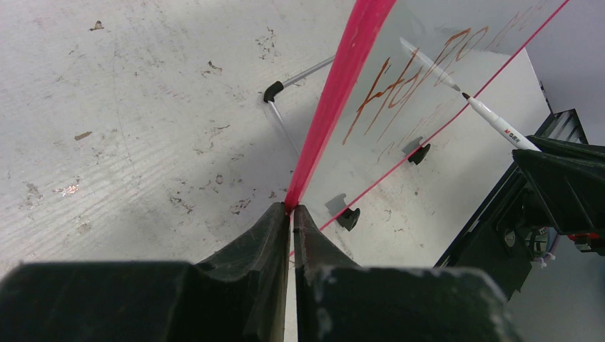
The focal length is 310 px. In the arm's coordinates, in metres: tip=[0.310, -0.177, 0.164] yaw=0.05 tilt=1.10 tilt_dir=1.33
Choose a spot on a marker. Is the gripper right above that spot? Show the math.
Marker: pixel (515, 138)
Going straight down, the gripper lands at: (213, 213)
Error right in the image: about 0.214 m
Error up in the image: about 0.064 m
Image right, in the arm's axes = (cos(yaw), sin(yaw)) = (cos(0.05), sin(0.05)) = (0.999, 0.050)
Image up, in the arm's axes = (-sin(yaw), cos(yaw)) = (-0.050, 0.999)
Move = error right * image right + error up * image up = 0.214 * (0.999, 0.050) + 0.064 * (-0.050, 0.999) = (0.211, 0.075) m
Target = tip + move = (0.310, -0.177) + (0.211, 0.075) = (0.521, -0.102) m
Length of the move = sqrt(0.211^2 + 0.075^2) = 0.224 m
Lined up (within 0.02 m)? 0.224 >= 0.02, so no
